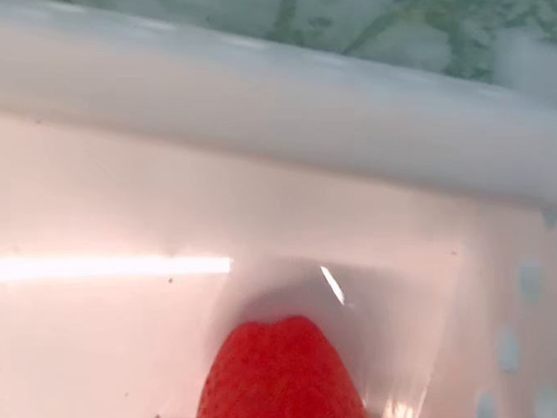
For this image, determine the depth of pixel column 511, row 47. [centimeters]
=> Pixel column 511, row 47 sits about 11.6 centimeters away.
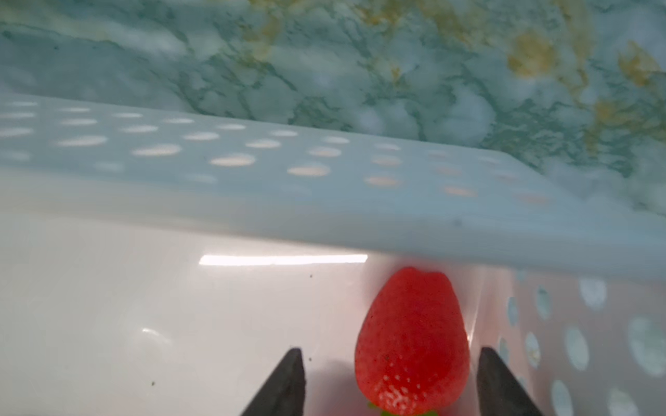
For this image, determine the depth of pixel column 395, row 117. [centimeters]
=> Pixel column 395, row 117 sits about 11.7 centimeters away.
